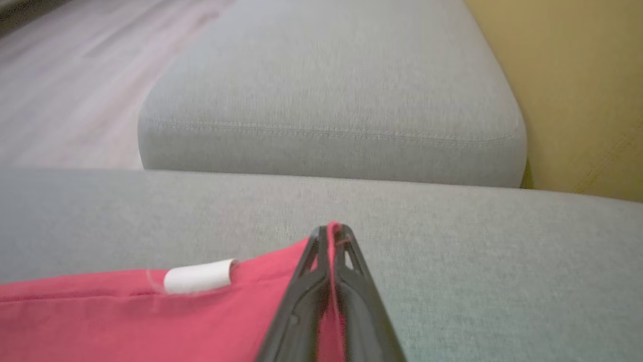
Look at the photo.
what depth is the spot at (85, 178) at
I'd estimate 26.7 centimeters.
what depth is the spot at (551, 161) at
I'd estimate 37.3 centimeters.
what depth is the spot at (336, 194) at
I'd estimate 24.5 centimeters.
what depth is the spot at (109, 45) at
I'd estimate 144.3 centimeters.
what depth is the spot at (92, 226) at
I'd estimate 21.2 centimeters.
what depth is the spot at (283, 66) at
I'd estimate 41.0 centimeters.
